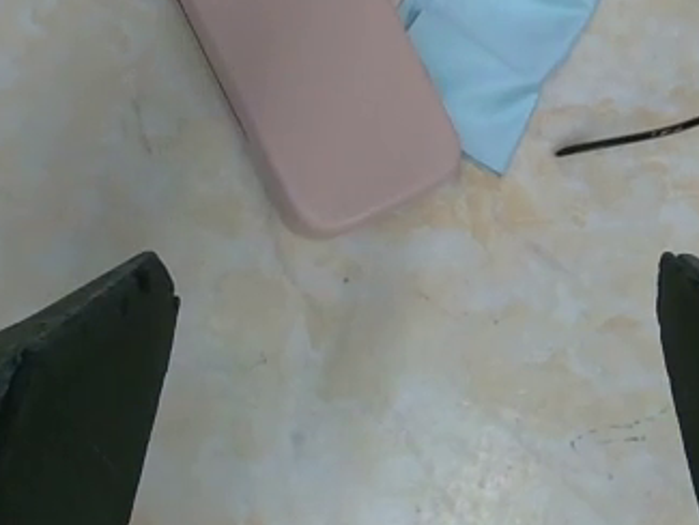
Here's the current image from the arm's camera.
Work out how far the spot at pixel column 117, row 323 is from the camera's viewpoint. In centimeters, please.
The camera is 12.7 centimeters from the spot at pixel column 117, row 323.
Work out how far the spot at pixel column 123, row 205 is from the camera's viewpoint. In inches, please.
Roughly 12.1 inches from the viewpoint.
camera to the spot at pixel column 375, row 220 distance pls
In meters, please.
Its depth is about 0.328 meters.
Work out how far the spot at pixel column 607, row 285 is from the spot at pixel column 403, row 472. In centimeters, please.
Straight line: 11.3 centimeters.
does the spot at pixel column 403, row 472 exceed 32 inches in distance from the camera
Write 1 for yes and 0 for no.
0
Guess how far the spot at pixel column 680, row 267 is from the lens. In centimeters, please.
I'd say 13.7 centimeters.
